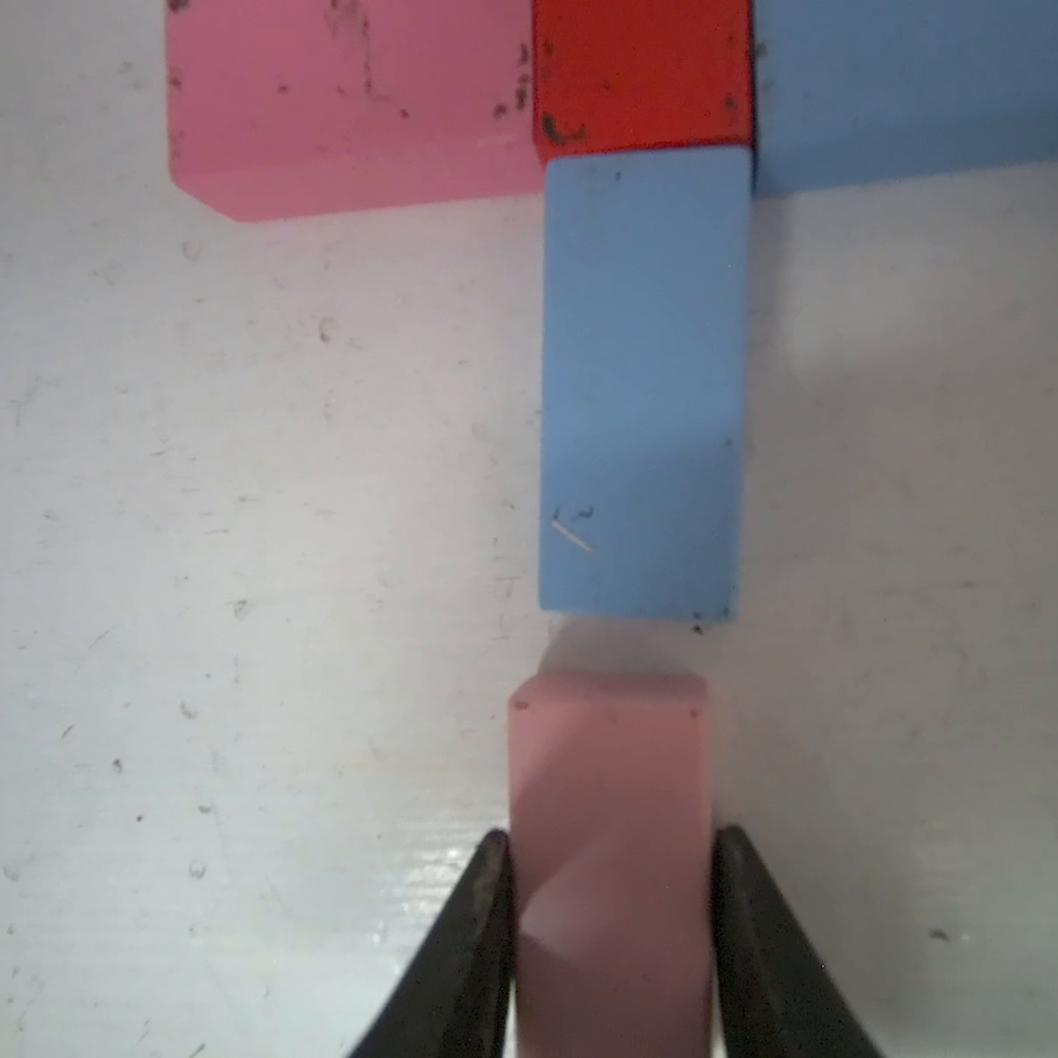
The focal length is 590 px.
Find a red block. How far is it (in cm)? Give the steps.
Position in the image: (643, 75)
Opposite edges: (533, 81), (752, 81)
Span in the image = 752 - 533 = 219 px
Physical span ≈ 3.0 cm
Depth = focal length × physical span / span in the image = 590 × 3.0 / 219 = 8.1 cm
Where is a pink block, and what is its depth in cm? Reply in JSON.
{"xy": [609, 780], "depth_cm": 8.3}
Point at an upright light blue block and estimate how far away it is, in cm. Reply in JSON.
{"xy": [643, 383], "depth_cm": 8.3}
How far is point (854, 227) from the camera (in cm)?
9.1
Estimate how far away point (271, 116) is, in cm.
9.1
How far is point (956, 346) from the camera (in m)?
0.089
